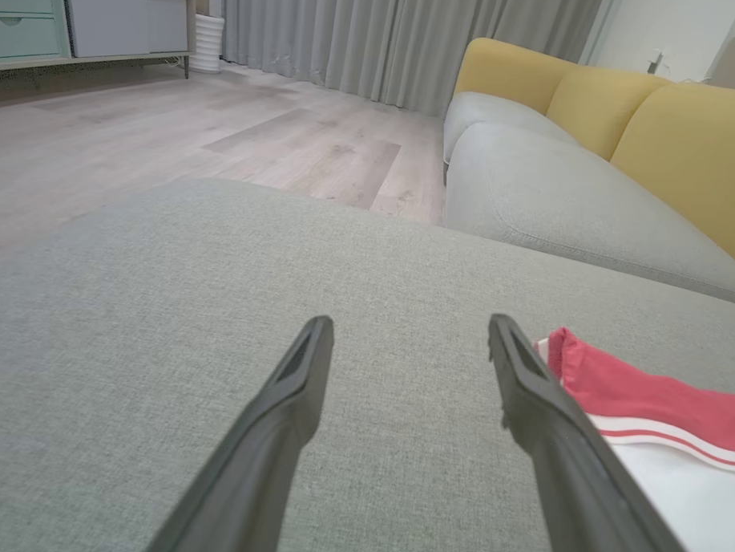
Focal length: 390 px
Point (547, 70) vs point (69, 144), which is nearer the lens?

Point (69, 144).

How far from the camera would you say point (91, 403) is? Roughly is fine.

21cm.

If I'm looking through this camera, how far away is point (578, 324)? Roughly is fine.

32cm.

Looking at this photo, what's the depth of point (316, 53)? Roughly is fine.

355cm.

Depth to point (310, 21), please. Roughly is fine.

343cm.

